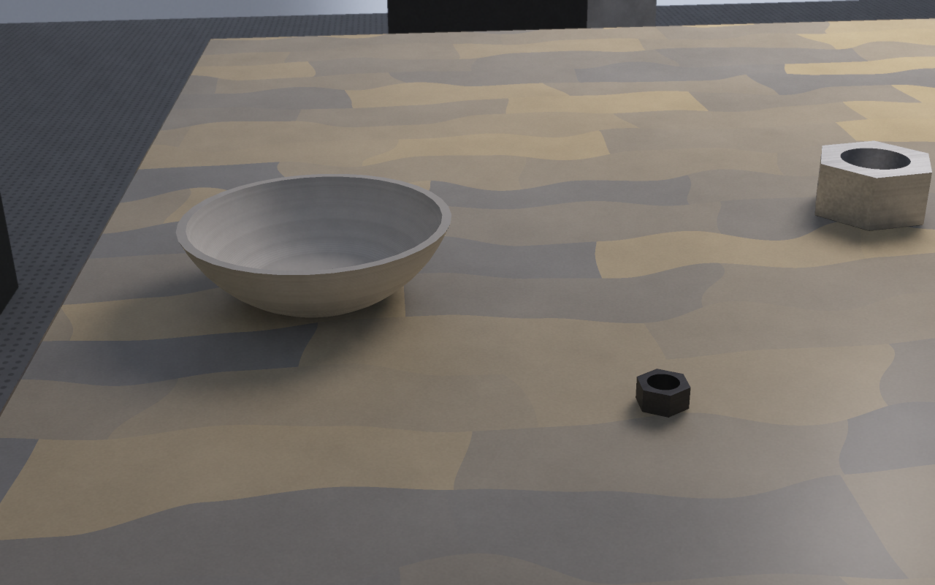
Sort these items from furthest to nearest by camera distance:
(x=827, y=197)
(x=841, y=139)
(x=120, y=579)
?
(x=841, y=139)
(x=827, y=197)
(x=120, y=579)

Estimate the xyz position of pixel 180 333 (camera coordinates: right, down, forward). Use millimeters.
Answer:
(-88, 13, 357)

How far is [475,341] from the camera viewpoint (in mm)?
350

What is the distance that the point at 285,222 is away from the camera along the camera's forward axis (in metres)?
0.406

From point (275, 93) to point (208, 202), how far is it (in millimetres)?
228

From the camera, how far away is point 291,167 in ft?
1.628

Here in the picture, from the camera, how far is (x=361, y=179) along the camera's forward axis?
0.409 metres

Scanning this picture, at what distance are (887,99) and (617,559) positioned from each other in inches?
15.65

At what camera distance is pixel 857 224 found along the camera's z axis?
42.7cm

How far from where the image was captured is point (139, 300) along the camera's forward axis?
379 millimetres

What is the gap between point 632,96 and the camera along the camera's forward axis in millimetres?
590

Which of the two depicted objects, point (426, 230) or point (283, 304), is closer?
point (283, 304)

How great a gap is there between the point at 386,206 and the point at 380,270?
6.6 centimetres

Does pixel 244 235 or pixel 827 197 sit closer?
pixel 244 235

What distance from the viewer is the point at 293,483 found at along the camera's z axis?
0.284m

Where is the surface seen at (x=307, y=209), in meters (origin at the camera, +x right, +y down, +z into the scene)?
(-0.056, -0.029, 0.409)

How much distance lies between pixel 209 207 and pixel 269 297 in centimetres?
5.9
